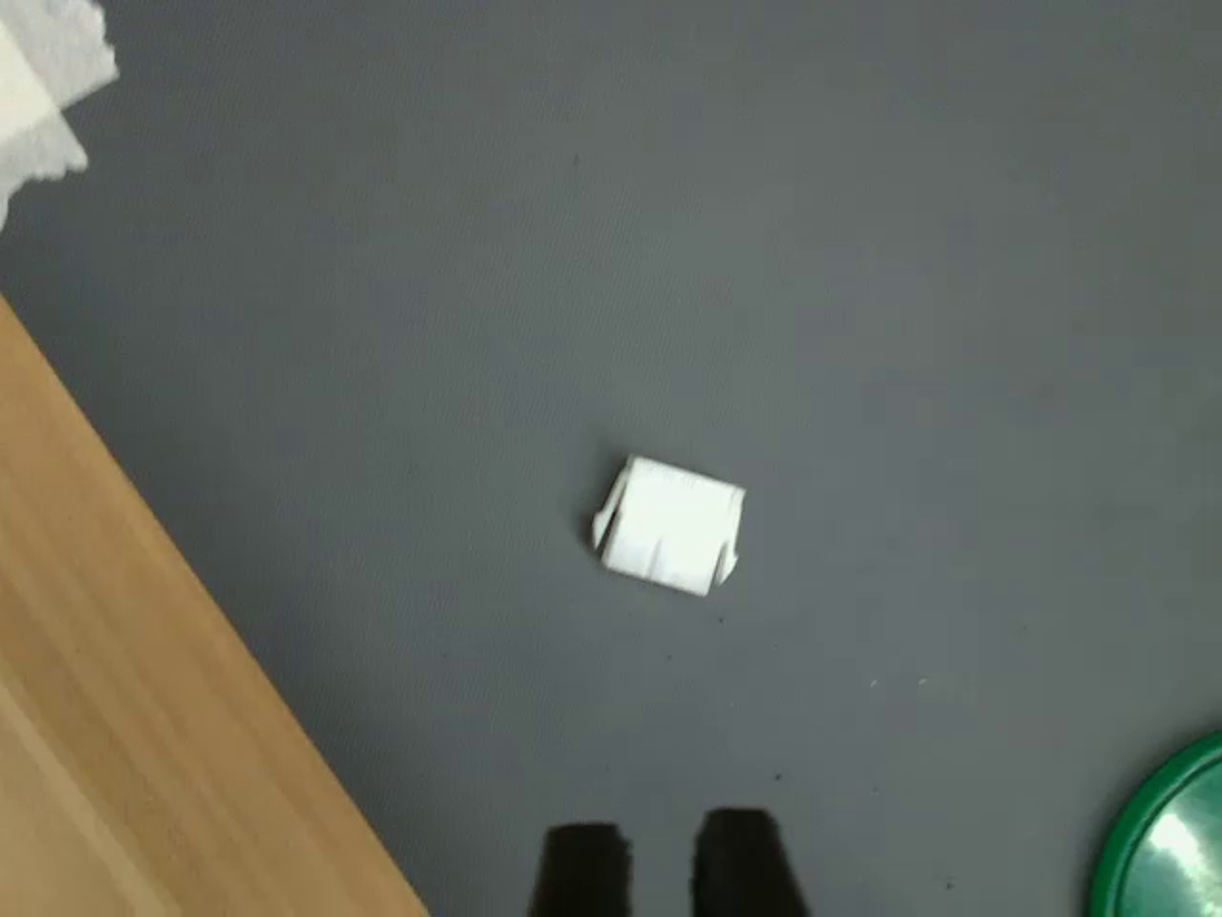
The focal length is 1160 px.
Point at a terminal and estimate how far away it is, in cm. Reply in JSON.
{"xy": [667, 526], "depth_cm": 24.6}
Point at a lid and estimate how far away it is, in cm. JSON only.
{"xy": [1175, 851], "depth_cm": 27.7}
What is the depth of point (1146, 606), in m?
0.28
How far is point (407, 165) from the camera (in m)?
0.24
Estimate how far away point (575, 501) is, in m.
0.25
